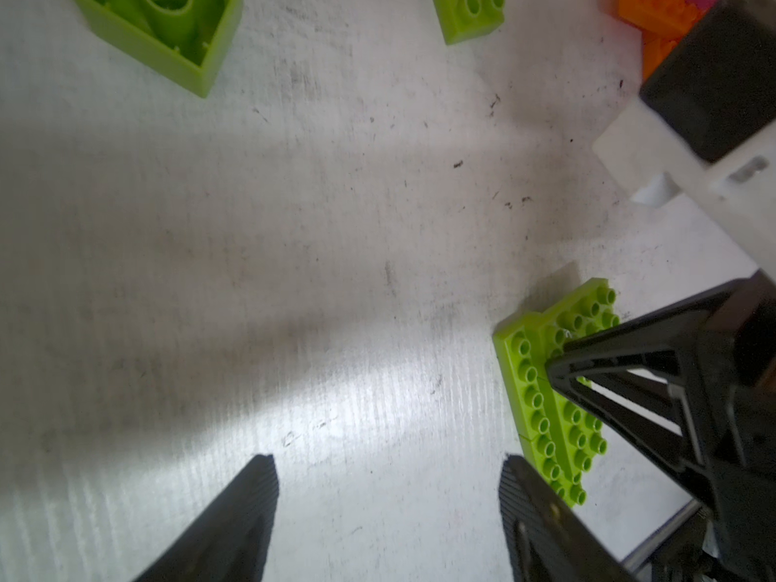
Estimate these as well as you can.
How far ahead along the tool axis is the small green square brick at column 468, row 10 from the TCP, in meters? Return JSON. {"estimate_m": 0.115}
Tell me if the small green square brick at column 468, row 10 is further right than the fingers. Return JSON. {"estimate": true}
